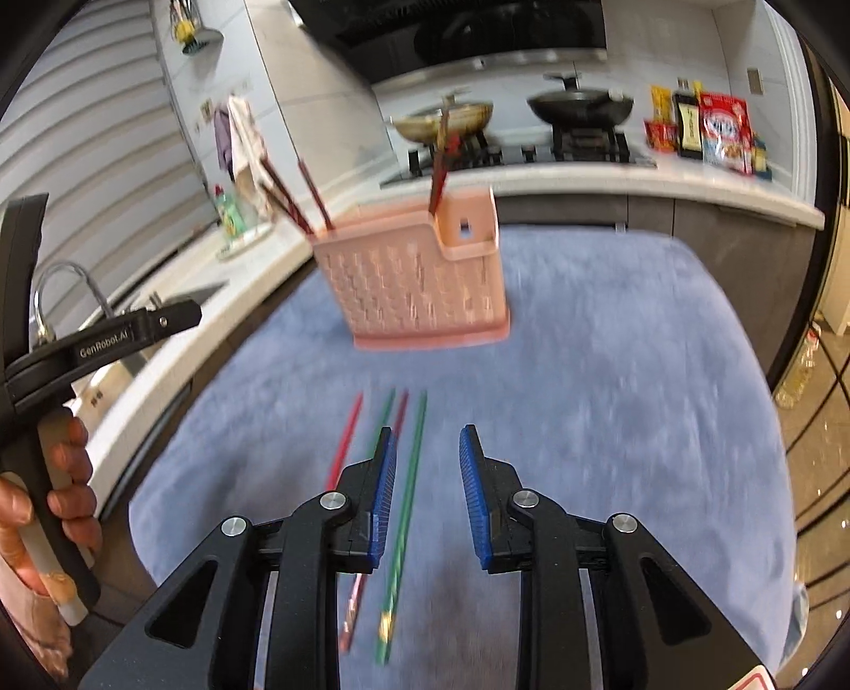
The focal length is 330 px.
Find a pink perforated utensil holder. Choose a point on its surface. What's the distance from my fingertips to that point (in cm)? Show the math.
Where the fingertips would meet: at (429, 447), depth ≈ 12.9 cm
Pink perforated utensil holder: at (414, 278), depth ≈ 30.8 cm
Forward = object depth - fingertip depth = 30.8 - 12.9 = 17.9 cm
Right of the fingertips ≈ -1.3 cm
Down from the fingertips ≈ -11.1 cm
Distance = √(forward² + right² + down²) = √(17.9² + (-1.3)² + (-11.1)²) = 21.1 cm
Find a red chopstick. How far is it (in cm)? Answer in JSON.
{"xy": [340, 454], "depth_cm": 28.2}
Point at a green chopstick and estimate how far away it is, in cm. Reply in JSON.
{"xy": [391, 602], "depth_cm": 17.6}
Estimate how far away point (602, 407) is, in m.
0.249
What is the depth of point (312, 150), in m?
0.792
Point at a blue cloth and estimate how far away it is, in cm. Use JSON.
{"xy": [624, 394], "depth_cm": 25.1}
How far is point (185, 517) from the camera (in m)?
0.255
